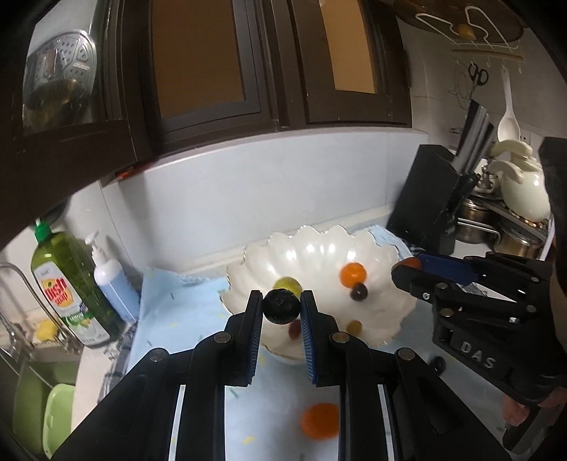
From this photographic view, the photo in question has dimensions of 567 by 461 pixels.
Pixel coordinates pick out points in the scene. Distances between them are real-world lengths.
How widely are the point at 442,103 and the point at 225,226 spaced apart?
666 mm

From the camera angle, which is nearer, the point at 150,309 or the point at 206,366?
the point at 206,366

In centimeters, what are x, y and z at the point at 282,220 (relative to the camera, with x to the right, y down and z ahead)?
(0.3, -4.0, 42.5)

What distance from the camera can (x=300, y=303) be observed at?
0.12 m

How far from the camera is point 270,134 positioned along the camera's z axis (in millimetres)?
373

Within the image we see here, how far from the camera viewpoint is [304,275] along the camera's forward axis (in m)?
0.40

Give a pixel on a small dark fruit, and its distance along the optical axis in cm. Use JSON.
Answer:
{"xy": [438, 364], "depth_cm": 19.0}

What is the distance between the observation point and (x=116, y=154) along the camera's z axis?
21.2 centimetres

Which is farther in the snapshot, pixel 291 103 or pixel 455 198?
pixel 291 103

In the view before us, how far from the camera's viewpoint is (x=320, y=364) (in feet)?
0.23

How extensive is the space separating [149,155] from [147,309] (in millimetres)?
279

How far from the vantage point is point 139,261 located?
0.35 m

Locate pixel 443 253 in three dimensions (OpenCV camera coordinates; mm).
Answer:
(347, 26, 371)

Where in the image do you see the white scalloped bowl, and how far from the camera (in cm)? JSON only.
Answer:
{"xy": [383, 248], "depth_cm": 34.7}

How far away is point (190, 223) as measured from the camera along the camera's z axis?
1.187 ft

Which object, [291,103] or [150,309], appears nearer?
[150,309]

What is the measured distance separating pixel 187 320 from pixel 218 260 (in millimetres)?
131

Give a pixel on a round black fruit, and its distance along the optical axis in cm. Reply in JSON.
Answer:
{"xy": [281, 306], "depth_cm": 11.5}

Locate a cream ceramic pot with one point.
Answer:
(521, 191)

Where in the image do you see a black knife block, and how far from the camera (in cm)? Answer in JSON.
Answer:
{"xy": [429, 202], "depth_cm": 34.7}

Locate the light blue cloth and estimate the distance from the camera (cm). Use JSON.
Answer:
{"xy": [170, 312], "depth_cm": 34.7}

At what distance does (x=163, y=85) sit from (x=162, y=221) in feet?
1.04

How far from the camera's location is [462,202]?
30.1cm
